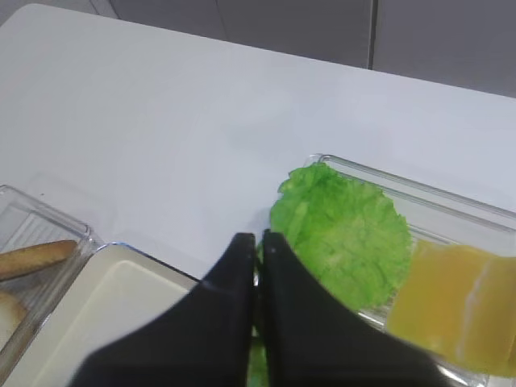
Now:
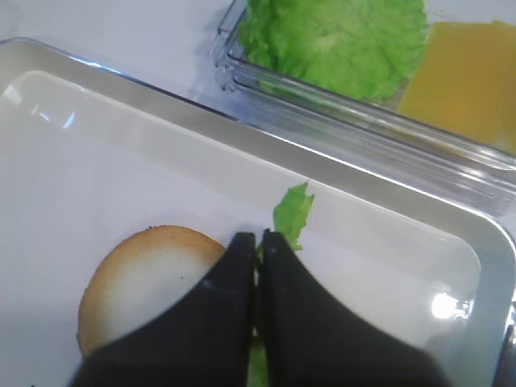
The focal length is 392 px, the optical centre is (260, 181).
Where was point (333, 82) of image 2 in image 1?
[339, 293]
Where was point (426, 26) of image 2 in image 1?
[411, 242]
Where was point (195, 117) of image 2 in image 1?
hidden
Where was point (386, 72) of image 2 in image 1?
[380, 282]
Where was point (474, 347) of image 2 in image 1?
out of view
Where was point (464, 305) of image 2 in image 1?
out of view
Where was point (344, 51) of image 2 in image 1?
[347, 266]
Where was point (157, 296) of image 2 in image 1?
out of view
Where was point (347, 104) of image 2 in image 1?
hidden
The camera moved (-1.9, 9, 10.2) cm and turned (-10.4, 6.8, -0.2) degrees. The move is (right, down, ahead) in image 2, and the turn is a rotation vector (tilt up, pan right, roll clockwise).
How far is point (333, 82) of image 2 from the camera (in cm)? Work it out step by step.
In image 1: (339, 293)
Lens distortion: small
With the camera's turn undone = (339, 293) rotated by (10.4, -6.8, 0.2) degrees = (289, 218)
Parallax in y = 218 - 82 = 136 px
Pixels from centre = 218 - 181 = 37 px
Depth = (focal length * move down - pixels from centre * move ahead) / parallax = (392 * 9 - 37 * 10.2) / 136 = (3528 - 377.4) / 136 = 3150.6 / 136 = 23.2 cm
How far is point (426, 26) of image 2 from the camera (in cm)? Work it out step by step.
In image 1: (411, 242)
Lens distortion: small
With the camera's turn undone = (411, 242) rotated by (10.4, -6.8, 0.2) degrees = (358, 170)
Parallax in y = 170 - 26 = 144 px
Pixels from centre = 170 - 181 = -11 px
Depth = (focal length * move down - pixels from centre * move ahead) / parallax = (392 * 9 - (-11) * 10.2) / 144 = (3528 - (-112.2)) / 144 = 3640.2 / 144 = 25.3 cm
